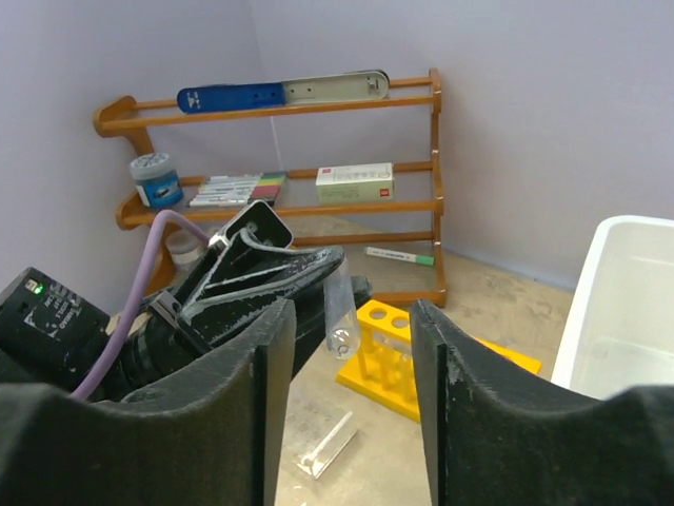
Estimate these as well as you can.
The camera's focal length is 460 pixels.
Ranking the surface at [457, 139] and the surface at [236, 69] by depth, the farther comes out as the surface at [236, 69].
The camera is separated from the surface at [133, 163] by 71.6 centimeters.
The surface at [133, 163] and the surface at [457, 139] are 50.3 centimeters apart.
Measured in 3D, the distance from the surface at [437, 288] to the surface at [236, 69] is 54.8 centimeters.
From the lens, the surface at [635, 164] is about 55.1 centimeters away.
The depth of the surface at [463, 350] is 9.6 centimeters.
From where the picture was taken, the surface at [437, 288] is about 69.2 centimeters away.
